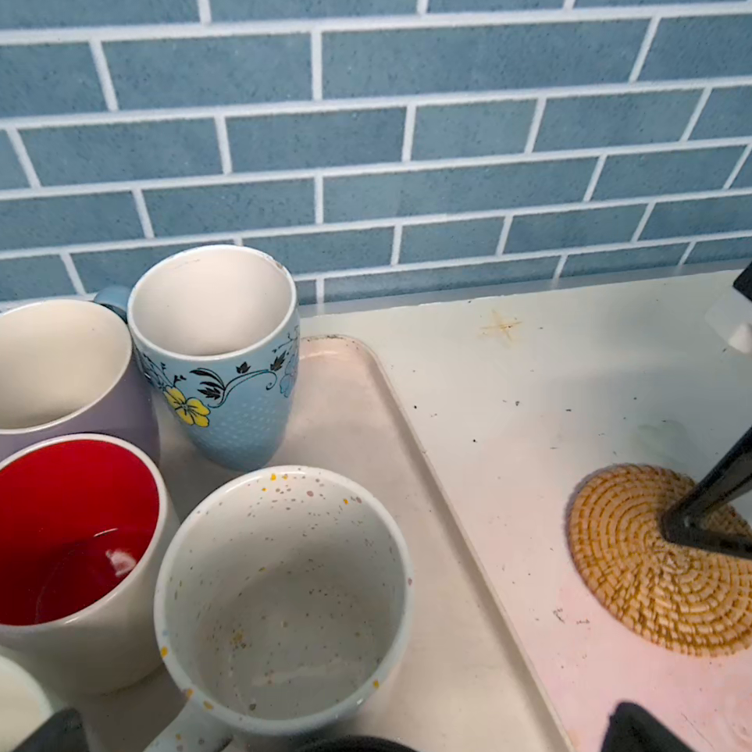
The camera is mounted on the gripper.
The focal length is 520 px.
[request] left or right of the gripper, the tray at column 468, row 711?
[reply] right
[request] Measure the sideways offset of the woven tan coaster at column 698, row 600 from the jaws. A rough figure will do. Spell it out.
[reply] nineteen centimetres right
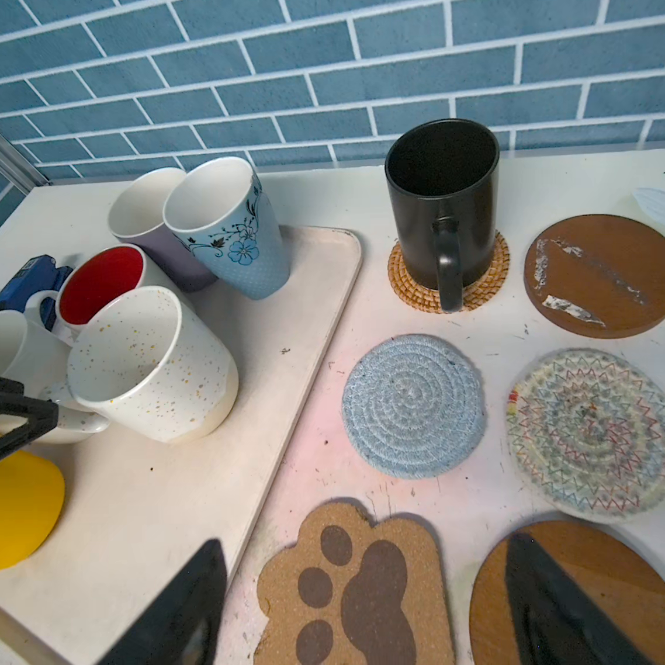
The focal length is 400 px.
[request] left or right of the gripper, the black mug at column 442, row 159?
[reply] right
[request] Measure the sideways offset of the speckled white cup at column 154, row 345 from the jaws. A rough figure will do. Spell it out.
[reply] seventeen centimetres left
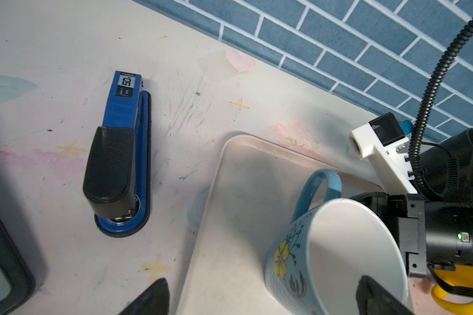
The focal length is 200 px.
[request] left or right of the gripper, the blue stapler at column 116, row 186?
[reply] left
